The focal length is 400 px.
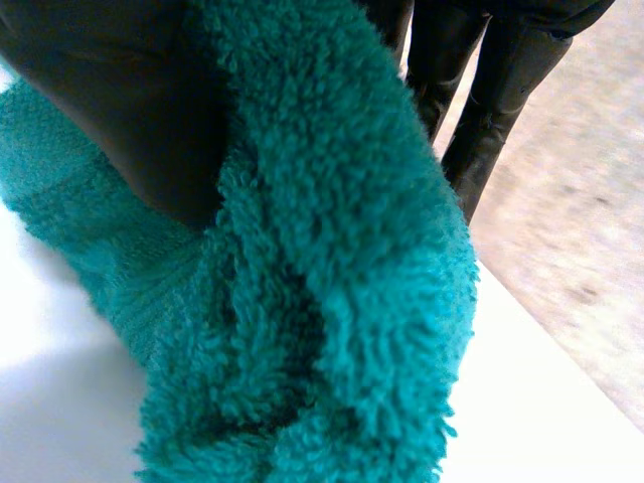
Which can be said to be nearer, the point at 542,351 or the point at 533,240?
the point at 542,351

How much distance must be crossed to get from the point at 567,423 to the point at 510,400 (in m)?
0.09

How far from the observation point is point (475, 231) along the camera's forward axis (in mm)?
593

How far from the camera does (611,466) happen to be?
0.32 meters

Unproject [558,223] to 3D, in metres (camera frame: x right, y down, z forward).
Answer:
(0.324, -0.019, 0.531)

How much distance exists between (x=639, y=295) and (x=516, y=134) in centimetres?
25.8

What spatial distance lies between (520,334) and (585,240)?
18.1 centimetres

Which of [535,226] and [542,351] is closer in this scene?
[542,351]

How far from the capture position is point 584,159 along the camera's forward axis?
0.52 m

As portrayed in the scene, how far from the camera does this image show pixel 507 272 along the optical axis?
0.57 metres

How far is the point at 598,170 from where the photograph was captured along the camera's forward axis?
507 millimetres

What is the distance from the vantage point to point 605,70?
1.657ft

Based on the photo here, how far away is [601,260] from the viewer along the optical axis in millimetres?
502

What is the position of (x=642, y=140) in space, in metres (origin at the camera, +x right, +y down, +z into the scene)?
(0.397, -0.120, 0.481)

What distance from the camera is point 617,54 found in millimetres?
499

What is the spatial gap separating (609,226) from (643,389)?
20.0 centimetres

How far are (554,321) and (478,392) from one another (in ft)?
1.14

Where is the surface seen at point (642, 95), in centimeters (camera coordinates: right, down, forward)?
(39.9, -17.6, 48.3)

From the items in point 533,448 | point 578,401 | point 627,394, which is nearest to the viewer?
point 533,448

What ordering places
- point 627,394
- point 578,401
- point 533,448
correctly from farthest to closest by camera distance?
point 627,394, point 578,401, point 533,448

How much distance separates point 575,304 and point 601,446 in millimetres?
223

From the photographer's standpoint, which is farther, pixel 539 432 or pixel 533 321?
pixel 533 321

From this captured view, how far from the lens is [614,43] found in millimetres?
501
